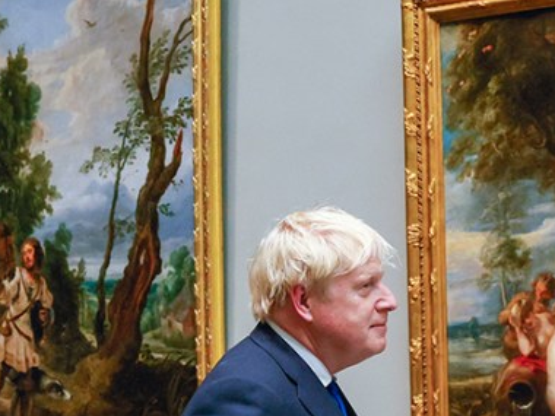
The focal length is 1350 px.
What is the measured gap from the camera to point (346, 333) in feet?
13.5

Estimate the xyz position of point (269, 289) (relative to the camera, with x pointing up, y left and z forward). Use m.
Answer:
(-0.25, 0.02, 4.15)

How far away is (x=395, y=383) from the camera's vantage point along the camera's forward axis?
648 centimetres

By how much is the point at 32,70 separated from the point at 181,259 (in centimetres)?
160

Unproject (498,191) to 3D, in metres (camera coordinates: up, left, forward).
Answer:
(0.07, -1.00, 6.06)

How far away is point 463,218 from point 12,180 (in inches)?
117

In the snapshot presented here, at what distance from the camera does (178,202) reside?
7.15 m

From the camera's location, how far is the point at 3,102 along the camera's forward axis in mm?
8033

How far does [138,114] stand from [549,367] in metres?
2.76

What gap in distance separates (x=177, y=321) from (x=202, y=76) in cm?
129

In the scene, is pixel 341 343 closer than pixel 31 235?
Yes

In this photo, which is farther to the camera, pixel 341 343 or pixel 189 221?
pixel 189 221

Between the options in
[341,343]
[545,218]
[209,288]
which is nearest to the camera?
[341,343]

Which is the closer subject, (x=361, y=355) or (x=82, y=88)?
(x=361, y=355)

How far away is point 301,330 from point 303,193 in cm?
274

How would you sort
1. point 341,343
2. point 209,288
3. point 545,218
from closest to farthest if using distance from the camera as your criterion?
point 341,343, point 545,218, point 209,288

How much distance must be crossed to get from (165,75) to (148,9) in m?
0.39

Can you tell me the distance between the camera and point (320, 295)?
410 centimetres

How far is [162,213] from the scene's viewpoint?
7.21m

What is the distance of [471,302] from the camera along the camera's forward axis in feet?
20.0

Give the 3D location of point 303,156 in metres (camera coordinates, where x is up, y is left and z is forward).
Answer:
(0.26, -0.13, 6.86)

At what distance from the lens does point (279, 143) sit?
695 centimetres

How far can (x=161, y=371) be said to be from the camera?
720cm
